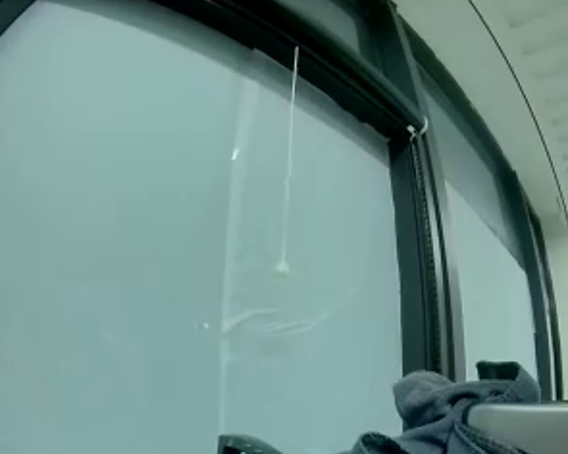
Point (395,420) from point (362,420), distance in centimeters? 9.8
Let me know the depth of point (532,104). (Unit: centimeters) 145.2
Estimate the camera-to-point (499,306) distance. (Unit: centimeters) 100.0
